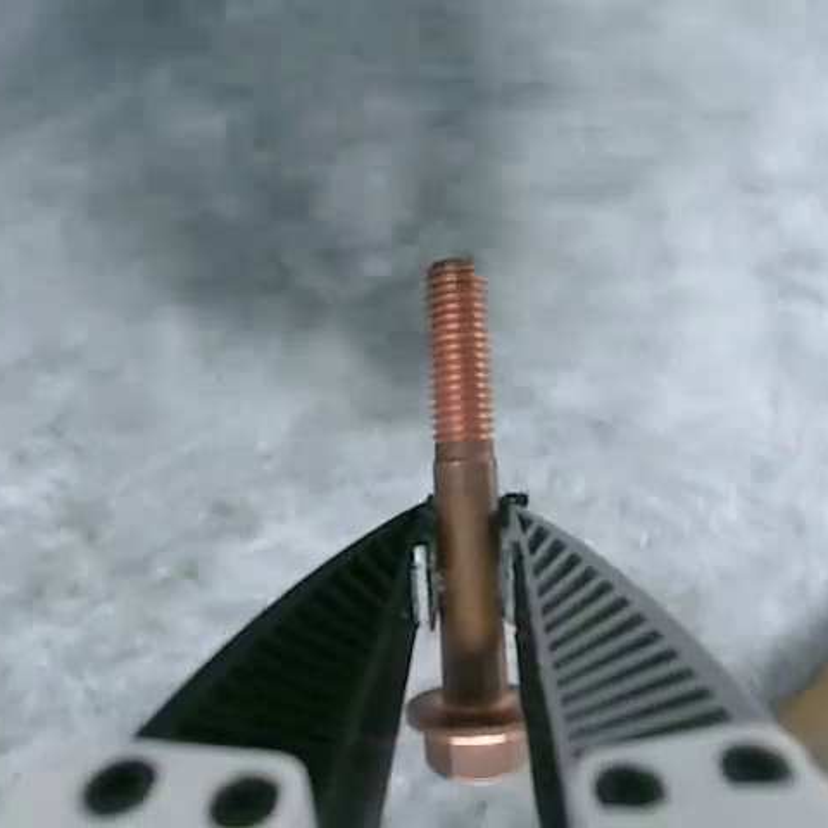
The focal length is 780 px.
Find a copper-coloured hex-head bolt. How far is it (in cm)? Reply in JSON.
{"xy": [468, 720], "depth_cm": 11.9}
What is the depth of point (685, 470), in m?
0.217
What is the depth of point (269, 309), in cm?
13.8
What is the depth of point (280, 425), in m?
0.145
